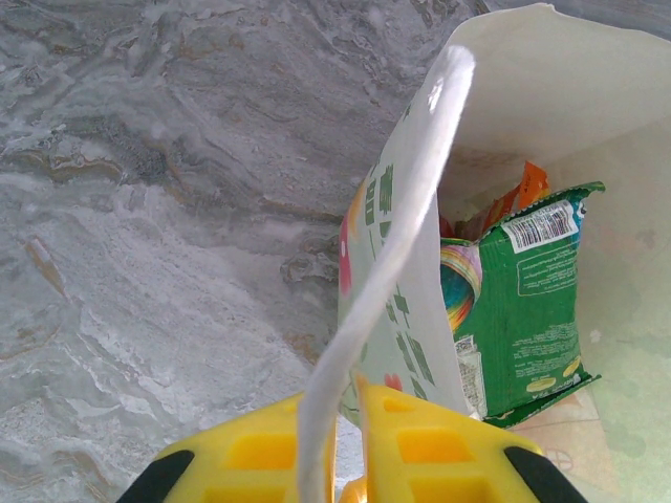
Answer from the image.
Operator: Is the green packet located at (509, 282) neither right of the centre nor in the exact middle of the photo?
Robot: no
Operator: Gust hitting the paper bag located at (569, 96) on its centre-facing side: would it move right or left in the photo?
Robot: right
